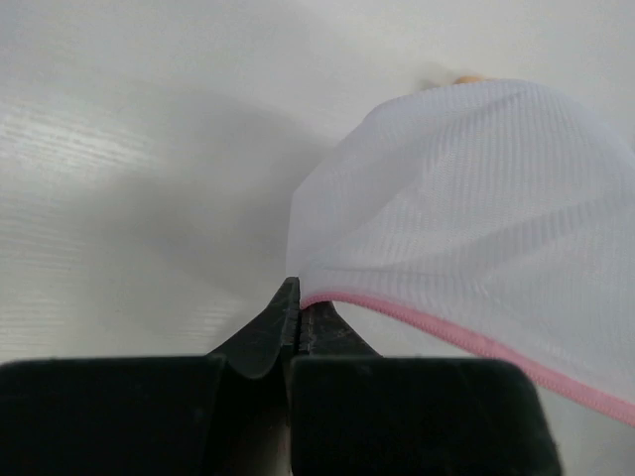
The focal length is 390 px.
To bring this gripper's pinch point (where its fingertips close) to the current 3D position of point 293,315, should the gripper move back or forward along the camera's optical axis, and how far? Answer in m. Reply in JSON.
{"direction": "back", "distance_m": 0.046}

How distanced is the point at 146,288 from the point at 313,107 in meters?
0.17

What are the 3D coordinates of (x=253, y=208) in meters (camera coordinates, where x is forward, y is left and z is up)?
(0.270, 0.046, 0.024)

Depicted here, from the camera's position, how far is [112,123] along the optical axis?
0.736 feet

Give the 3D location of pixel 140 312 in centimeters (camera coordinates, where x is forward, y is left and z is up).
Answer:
(24.5, 11.4, -4.4)

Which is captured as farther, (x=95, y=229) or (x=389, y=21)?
(x=389, y=21)

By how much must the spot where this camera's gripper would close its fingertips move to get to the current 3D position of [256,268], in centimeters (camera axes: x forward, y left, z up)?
(12.7, 4.0, -0.1)

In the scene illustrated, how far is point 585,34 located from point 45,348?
55.2 cm

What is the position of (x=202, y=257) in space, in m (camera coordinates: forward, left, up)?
(0.259, 0.078, -0.009)

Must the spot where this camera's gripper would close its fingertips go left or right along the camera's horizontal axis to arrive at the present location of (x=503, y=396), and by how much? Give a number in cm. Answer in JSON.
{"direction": "right", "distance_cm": 2.1}

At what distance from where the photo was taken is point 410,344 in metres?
0.29

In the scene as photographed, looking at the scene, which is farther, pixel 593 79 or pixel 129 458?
pixel 593 79

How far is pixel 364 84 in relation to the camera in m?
0.29

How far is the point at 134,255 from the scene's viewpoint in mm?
240

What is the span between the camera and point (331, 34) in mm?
277

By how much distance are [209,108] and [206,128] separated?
13mm

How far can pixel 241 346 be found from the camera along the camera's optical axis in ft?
0.27

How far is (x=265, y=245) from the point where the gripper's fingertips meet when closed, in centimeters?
13.3

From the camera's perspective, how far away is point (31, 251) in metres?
0.21

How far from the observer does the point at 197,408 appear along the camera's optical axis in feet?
0.11

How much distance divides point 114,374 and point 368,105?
295 mm

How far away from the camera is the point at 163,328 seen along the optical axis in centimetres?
25.3

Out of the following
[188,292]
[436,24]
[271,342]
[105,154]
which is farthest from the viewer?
[436,24]

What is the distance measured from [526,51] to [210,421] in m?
0.44

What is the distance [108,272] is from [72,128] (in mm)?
85

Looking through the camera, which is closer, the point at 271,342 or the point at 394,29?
the point at 271,342

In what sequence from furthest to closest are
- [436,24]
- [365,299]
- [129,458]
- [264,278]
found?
[436,24], [264,278], [365,299], [129,458]
